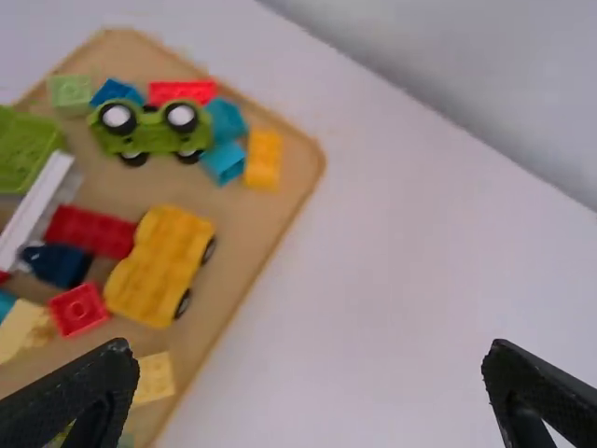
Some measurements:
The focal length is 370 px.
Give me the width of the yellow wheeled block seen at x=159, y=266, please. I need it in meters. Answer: 0.054 m.
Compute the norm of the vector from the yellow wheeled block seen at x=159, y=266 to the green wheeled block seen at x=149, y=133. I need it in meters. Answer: 0.110 m.
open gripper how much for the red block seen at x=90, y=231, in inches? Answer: 1.2 in.
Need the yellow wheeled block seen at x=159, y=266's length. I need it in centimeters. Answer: 9.6 cm.
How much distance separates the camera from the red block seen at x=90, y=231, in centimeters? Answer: 28.8 cm.
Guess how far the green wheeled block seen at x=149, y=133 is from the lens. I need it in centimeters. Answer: 29.8 cm.
